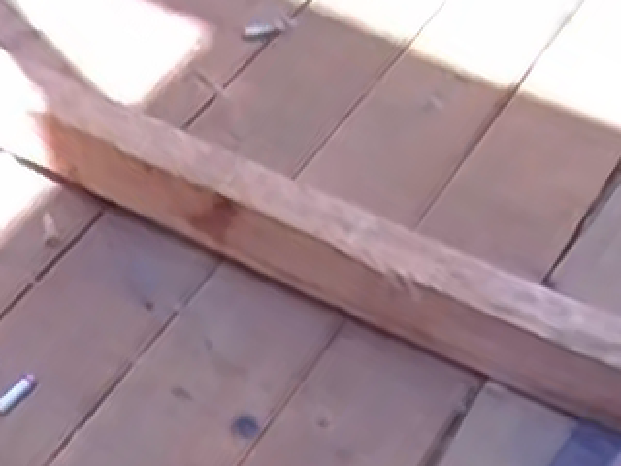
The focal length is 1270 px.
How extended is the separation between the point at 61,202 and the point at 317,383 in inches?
7.99

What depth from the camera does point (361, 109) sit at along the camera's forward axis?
0.90 meters

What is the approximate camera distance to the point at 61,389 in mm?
712

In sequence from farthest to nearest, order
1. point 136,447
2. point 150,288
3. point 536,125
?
point 536,125, point 150,288, point 136,447

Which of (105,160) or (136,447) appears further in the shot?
(105,160)

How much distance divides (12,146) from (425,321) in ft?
0.96

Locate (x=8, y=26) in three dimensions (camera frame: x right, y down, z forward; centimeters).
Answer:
(-21.7, -15.0, 91.0)

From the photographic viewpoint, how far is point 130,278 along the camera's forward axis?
776 millimetres

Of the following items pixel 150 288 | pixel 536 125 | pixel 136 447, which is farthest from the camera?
pixel 536 125

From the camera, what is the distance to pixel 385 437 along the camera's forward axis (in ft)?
2.33

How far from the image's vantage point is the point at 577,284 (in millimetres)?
832

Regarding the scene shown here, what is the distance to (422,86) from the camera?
35.97 inches

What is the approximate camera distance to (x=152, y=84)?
35.87 inches

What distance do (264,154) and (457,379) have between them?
0.23 metres

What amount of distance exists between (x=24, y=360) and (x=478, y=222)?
308 millimetres

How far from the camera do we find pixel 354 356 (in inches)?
29.52

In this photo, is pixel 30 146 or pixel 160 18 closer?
pixel 30 146

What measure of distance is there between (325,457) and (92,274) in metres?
0.19

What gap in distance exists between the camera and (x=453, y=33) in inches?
49.34

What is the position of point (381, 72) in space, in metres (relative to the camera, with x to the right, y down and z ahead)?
(0.047, -0.110, 0.903)

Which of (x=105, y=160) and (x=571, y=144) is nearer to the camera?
(x=105, y=160)

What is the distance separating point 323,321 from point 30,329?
0.573ft

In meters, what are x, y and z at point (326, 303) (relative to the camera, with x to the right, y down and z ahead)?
(0.009, 0.042, 0.764)
